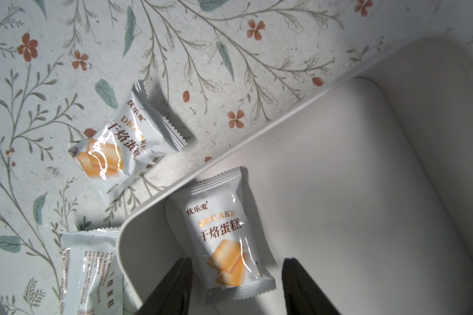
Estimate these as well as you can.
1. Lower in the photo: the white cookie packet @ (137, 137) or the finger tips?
the finger tips
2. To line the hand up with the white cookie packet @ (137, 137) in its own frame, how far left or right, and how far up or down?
left by 7.5 cm; up by 4.3 cm
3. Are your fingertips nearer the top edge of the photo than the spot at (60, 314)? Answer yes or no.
yes
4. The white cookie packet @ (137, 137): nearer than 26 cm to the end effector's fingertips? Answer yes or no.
yes
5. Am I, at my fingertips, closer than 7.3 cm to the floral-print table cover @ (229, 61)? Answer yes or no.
no
